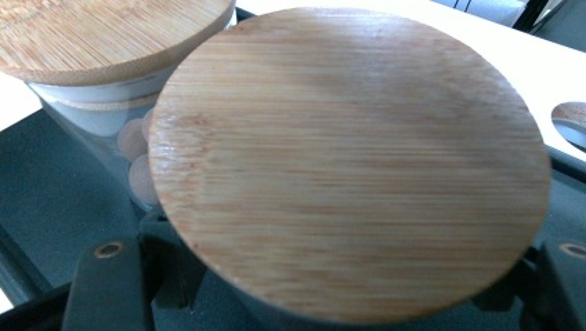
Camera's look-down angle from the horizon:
55°
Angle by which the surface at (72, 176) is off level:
0°
